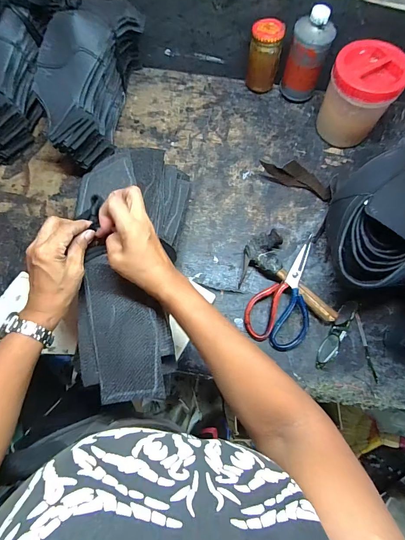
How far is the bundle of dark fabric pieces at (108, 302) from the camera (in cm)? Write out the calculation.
Opposite edges: (132, 149), (132, 401)
True size ≈ 36.8 cm
Apparent size = 401 - 149 = 252 px
Focal length ≈ 320 px
Depth = focal length × true size / apparent size = 320 × 36.8 / 252 = 46.7 cm
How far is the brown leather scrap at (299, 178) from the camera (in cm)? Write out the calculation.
Opposite edges: (259, 161), (330, 189)
True size ≈ 14.5 cm
Apparent size = √((330 - 259)² + (189 - 161)²) = 76 px
Depth = focal length × true size / apparent size = 320 × 14.5 / 76 = 61.1 cm
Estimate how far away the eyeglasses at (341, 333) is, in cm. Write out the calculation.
Opposite edges: (353, 301), (376, 383)
True size ≈ 14.1 cm
Apparent size = √((376 - 353)² + (383 - 301)²) = 85 px
Depth = focal length × true size / apparent size = 320 × 14.1 / 85 = 53.1 cm
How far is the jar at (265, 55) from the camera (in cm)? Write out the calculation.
Opposite edges: (271, 17), (256, 93)
True size ≈ 15.4 cm
Apparent size = √((271 - 256)² + (93 - 17)²) = 77 px
Depth = focal length × true size / apparent size = 320 × 15.4 / 77 = 64.0 cm
